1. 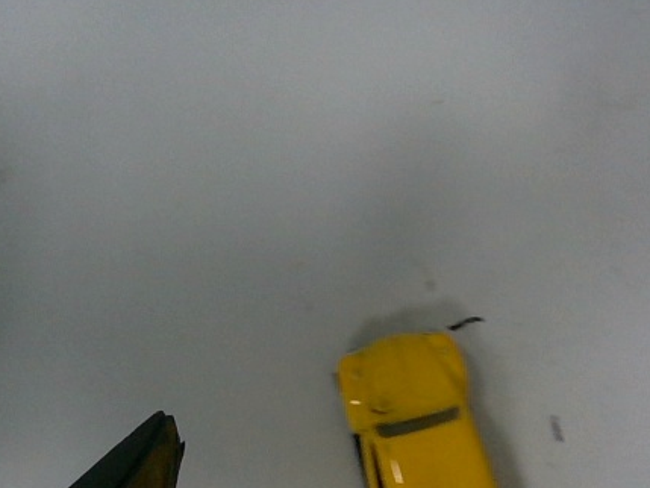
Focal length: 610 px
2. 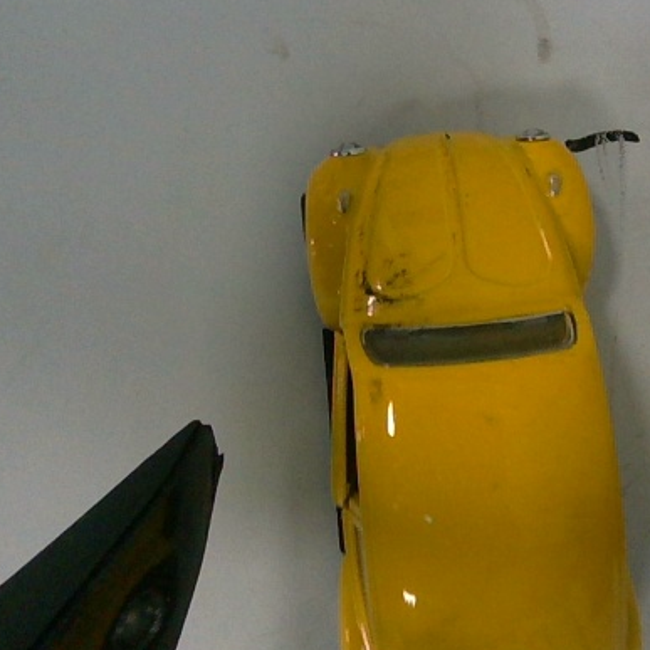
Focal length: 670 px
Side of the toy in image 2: right.
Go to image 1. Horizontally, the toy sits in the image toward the right.
